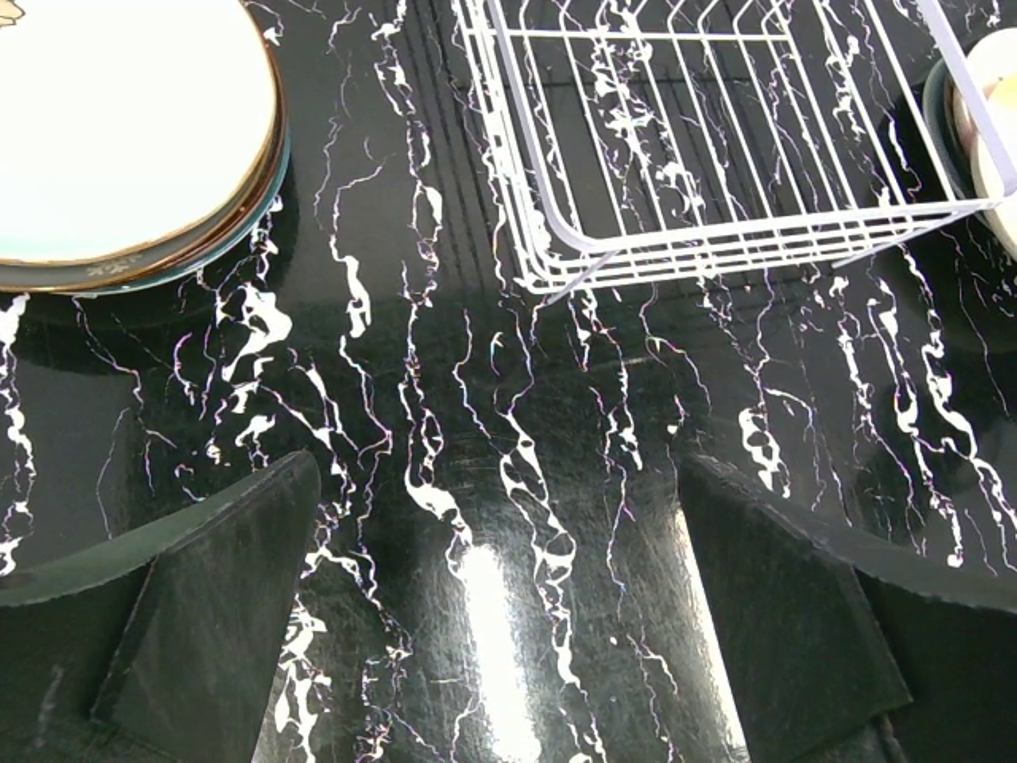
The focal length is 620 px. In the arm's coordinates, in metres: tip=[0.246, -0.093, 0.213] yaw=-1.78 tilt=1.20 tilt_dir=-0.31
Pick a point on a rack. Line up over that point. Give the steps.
Rack: at (676, 139)
Going straight down, the gripper lands at: (415, 536)
Gap right in the picture ~ 0.177 m
Gap up in the picture ~ 0.296 m
Picture right, in the arm's axes = (cos(yaw), sin(yaw)) = (cos(-1.78), sin(-1.78)) = (-0.208, -0.978)
Picture up, in the arm's axes = (-sin(yaw), cos(yaw)) = (0.978, -0.208)
Move = gap right * picture right + gap up * picture up = 0.177 * (-0.208, -0.978) + 0.296 * (0.978, -0.208) = (0.253, -0.235) m
New position = tip + move = (0.246, -0.093) + (0.253, -0.235) = (0.499, -0.328) m
Length of the move = sqrt(0.253**2 + (-0.235)**2) = 0.345 m
Lined up already (within 0.02 m)? 0.345 >= 0.02, so no
